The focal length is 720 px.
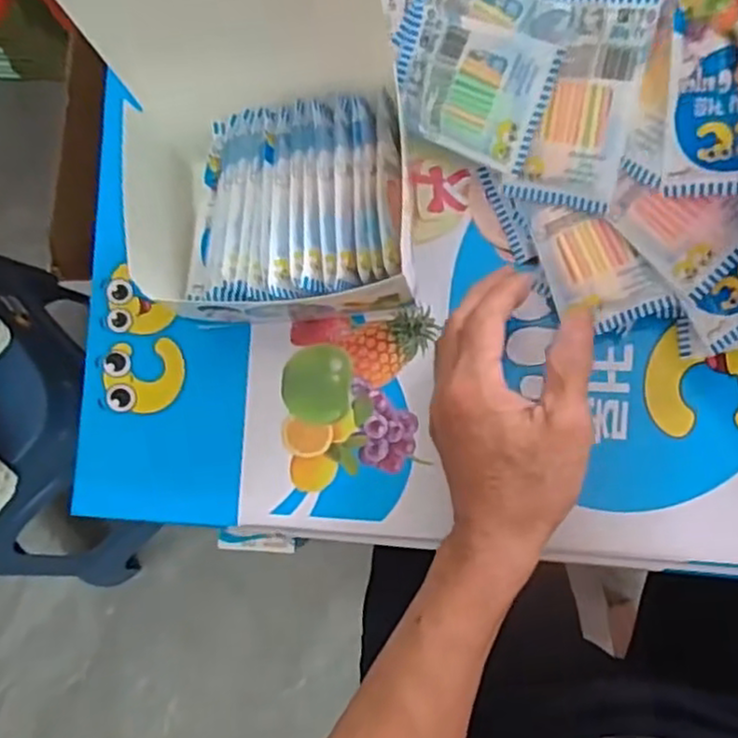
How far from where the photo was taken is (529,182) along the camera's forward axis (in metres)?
0.422

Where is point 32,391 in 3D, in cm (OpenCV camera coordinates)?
(-34.1, 3.2, 76.5)

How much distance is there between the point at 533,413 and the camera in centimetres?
35.4

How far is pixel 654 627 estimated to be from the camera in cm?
53.7

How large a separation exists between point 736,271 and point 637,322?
2.30 inches

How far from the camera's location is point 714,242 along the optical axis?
384mm

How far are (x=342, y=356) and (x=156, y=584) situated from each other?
780mm

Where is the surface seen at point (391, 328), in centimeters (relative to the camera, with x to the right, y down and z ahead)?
(1.6, -2.0, 45.9)

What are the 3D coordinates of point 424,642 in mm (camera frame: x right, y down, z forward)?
(27, 136, 334)

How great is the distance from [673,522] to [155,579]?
88.4 centimetres

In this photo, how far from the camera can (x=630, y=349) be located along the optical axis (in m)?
0.427

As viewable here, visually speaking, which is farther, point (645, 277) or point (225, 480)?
point (225, 480)

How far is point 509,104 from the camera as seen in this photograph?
0.421 meters

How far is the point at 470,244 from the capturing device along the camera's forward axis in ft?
1.506

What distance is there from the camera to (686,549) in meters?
0.399

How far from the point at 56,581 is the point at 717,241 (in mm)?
1052

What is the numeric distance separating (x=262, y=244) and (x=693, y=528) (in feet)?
0.971

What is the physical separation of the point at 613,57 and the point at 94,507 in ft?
1.304

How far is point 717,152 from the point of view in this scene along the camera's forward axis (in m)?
0.358
